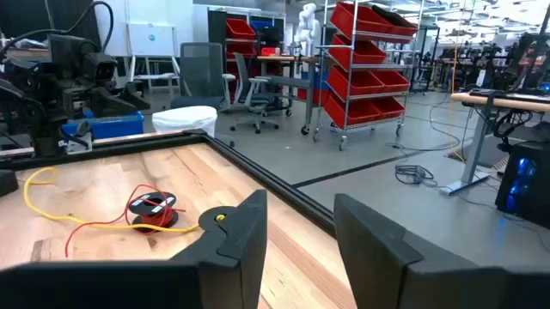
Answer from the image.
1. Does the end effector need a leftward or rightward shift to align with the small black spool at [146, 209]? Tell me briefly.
Left, no doubt.
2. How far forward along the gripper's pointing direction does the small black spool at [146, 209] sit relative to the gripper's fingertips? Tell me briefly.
9.9 inches in the pointing direction.
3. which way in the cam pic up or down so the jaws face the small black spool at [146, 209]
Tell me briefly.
In the picture, down.
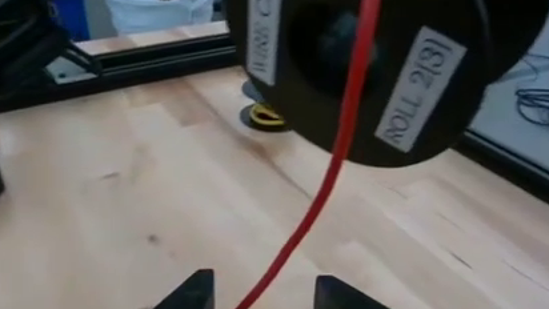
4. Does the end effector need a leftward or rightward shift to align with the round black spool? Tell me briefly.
Right, no doubt.
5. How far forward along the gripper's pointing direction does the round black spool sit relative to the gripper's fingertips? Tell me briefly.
0.4 inches in the pointing direction.
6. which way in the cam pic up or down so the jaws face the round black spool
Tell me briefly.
In the picture, up.
